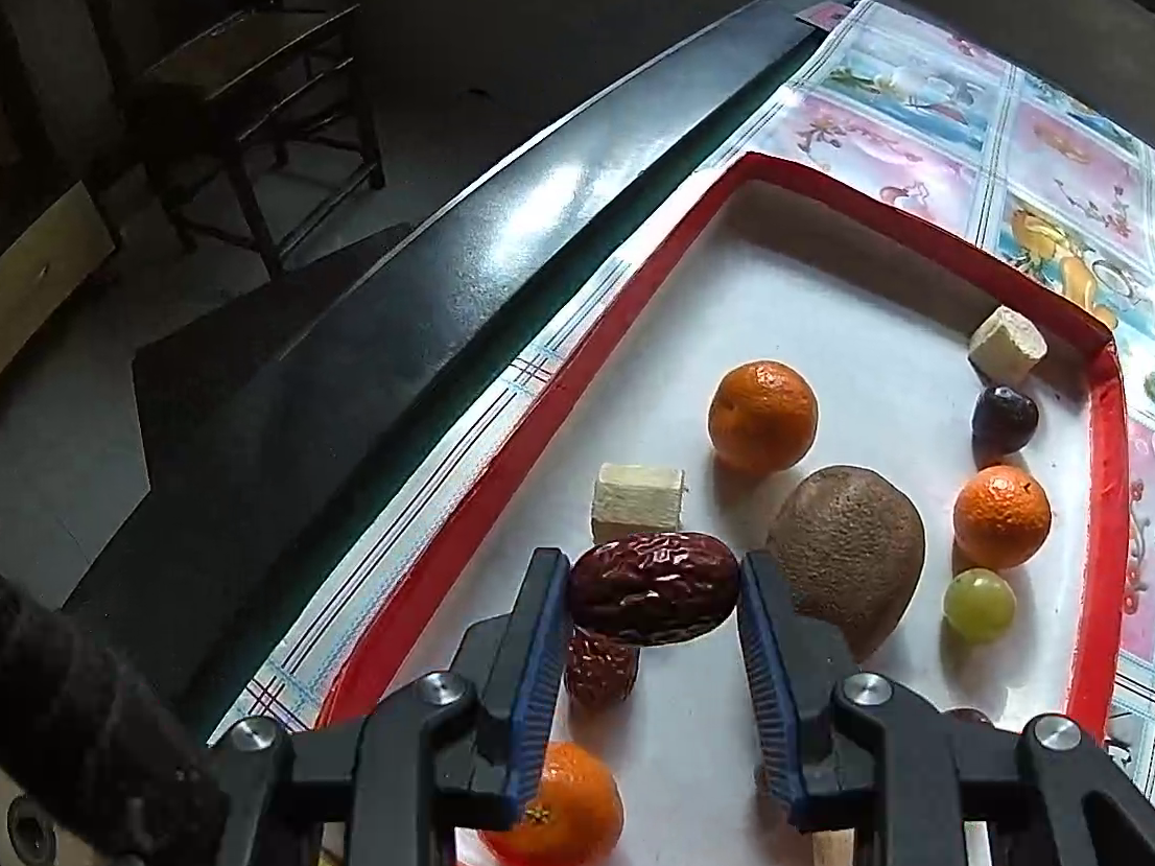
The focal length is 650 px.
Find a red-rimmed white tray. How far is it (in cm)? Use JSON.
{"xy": [792, 267], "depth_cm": 26.8}
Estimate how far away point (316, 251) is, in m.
1.232
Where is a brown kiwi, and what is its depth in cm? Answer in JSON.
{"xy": [849, 545], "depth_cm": 15.7}
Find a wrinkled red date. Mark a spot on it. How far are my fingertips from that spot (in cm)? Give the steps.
Where the fingertips would meet: pixel (653, 570), depth ≈ 13.1 cm
Wrinkled red date: pixel (640, 588), depth ≈ 10.9 cm
Ahead = object depth − fingertip depth = 10.9 − 13.1 = -2.2 cm
Right of the fingertips ≈ -0.2 cm
Down from the fingertips ≈ -0.2 cm
Total distance = √(ahead² + right² + down²) = √((-2.2)² + (-0.2)² + (-0.2)²) = 2.2 cm
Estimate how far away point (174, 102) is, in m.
0.810
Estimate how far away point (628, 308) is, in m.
0.224
